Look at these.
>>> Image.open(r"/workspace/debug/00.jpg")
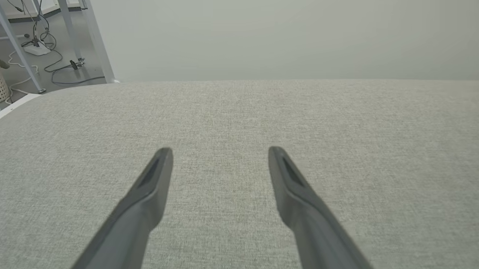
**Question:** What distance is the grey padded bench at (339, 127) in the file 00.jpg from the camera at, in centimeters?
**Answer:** 25.7 centimeters.

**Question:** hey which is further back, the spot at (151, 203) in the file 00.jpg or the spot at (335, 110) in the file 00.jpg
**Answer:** The spot at (335, 110) in the file 00.jpg.

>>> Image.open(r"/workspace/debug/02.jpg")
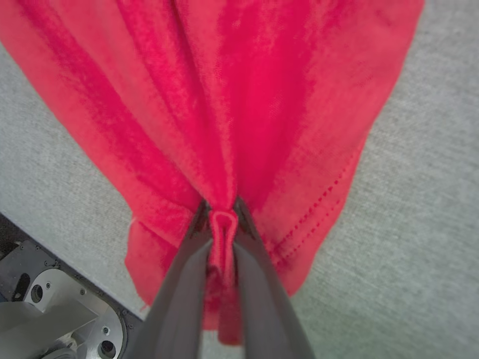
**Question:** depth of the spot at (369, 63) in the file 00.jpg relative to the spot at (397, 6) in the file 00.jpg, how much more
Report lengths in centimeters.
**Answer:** 7.5 centimeters.

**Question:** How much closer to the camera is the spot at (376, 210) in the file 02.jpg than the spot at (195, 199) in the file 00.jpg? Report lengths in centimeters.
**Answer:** 8.8 centimeters.

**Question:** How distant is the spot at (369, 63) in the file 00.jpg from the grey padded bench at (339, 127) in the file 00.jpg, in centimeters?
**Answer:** 39.7 centimeters.

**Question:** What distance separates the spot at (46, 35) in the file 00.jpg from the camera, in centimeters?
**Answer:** 169.5 centimeters.

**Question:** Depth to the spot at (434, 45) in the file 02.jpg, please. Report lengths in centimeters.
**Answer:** 8.8 centimeters.

